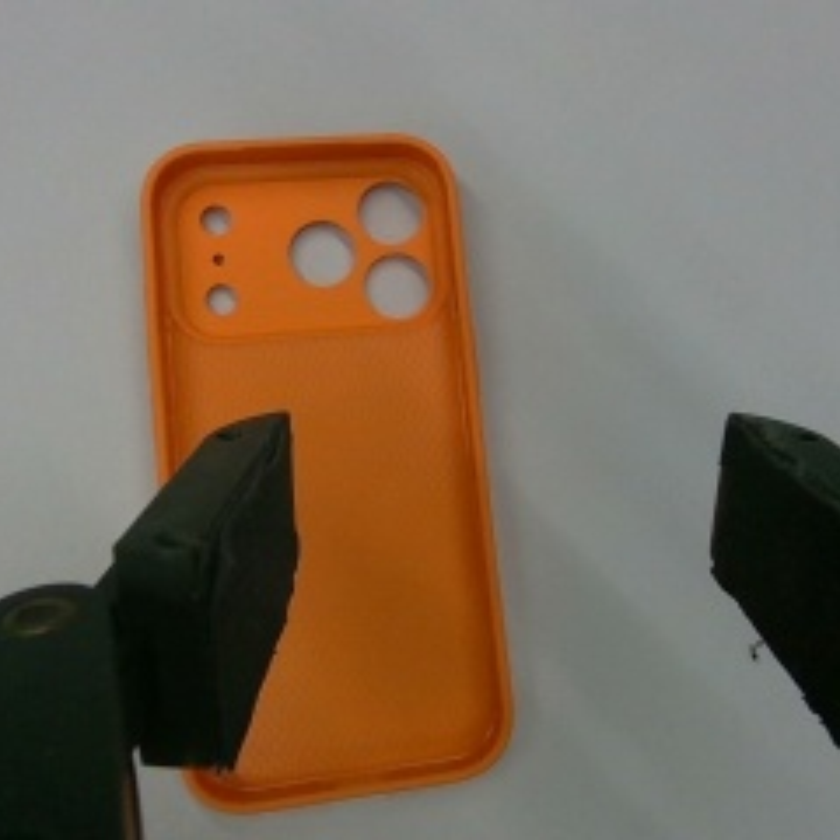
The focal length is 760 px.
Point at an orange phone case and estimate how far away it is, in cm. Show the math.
Position in the image: (386, 705)
Opposite edges: (294, 143), (353, 791)
Size in the image = √((353 - 294)² + (791 - 143)²) = 651 px
True size ≈ 15.4 cm
Depth = focal length × true size / size in the image = 760 × 15.4 / 651 = 18.0 cm
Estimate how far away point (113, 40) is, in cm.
19.6
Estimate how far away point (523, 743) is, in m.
0.182
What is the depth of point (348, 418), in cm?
18.7
